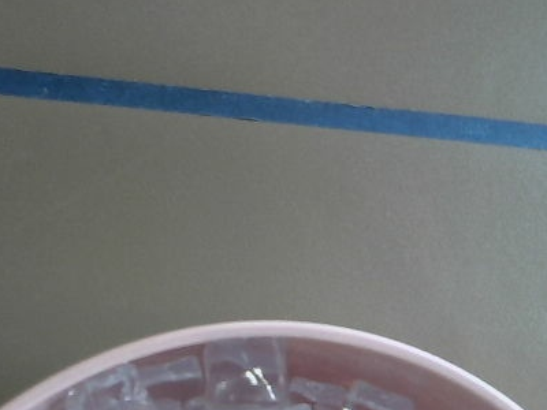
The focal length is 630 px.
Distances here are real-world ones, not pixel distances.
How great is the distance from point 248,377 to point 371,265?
0.085 m

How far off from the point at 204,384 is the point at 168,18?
136mm

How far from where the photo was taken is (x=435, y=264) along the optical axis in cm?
25.5

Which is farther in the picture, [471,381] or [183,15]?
[183,15]

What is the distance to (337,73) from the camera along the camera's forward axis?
0.820 ft

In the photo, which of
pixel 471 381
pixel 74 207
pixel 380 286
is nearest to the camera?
pixel 471 381

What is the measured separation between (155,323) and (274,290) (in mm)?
47

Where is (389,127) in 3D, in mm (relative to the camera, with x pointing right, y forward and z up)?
(45, 253, 30)

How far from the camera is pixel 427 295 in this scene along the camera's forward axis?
0.835ft

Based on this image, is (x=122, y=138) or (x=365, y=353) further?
(x=122, y=138)

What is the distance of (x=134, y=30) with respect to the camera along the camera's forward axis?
0.775ft

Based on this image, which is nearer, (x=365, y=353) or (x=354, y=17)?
(x=365, y=353)

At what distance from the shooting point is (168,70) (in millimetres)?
238

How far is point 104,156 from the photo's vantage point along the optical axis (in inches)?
9.17

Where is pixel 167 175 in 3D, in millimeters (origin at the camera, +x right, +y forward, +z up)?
(-40, 237, 11)

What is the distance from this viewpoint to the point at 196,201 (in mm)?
239

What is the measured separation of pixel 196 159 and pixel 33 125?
0.203ft

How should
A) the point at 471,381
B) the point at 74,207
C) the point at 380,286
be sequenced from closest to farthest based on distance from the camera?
the point at 471,381, the point at 74,207, the point at 380,286

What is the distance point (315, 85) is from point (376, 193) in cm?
4.8

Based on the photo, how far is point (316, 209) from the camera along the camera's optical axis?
0.811 feet

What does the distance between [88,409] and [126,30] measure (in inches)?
5.42

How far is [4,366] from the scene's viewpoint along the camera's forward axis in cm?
22.4

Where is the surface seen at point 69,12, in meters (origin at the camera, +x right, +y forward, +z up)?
(-0.076, 0.232, 0.072)
